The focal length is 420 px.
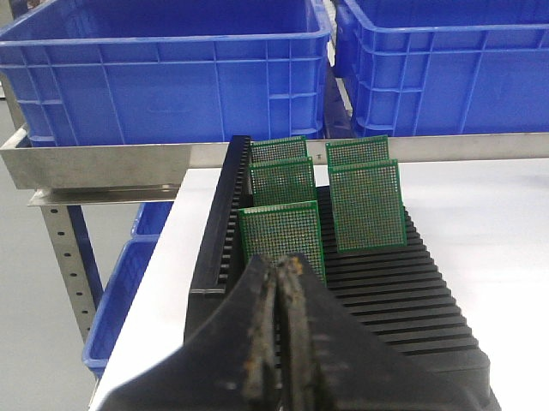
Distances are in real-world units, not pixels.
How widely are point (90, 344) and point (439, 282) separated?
676 mm

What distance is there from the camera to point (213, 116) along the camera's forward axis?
22.29 inches

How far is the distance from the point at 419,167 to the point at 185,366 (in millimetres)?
558

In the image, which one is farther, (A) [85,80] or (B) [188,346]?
(A) [85,80]

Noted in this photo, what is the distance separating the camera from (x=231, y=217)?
11.90 inches

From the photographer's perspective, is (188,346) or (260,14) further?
(260,14)

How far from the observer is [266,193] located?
0.389 m

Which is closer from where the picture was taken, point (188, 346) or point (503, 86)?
point (188, 346)

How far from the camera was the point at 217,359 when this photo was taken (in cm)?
6.5

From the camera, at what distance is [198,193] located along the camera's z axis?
0.526m

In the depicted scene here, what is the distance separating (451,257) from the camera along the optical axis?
1.319ft

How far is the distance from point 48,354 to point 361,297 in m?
1.137

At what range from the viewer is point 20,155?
582mm

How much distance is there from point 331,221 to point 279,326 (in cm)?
29.9

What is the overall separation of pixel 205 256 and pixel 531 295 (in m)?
0.277

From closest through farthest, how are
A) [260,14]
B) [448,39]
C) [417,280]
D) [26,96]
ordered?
[417,280], [448,39], [26,96], [260,14]

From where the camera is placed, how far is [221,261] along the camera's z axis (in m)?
0.261

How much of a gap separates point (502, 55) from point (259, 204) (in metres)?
0.371

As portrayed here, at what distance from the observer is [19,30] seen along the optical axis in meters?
0.578

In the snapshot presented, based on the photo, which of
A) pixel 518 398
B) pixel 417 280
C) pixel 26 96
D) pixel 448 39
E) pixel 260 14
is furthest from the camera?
pixel 260 14

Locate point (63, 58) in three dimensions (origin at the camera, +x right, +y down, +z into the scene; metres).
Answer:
(-0.257, -0.156, 0.517)

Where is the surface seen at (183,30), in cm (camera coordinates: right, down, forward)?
(-17.3, -29.5, 79.7)

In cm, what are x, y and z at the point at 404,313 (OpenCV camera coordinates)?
(9.2, 9.0, 30.0)
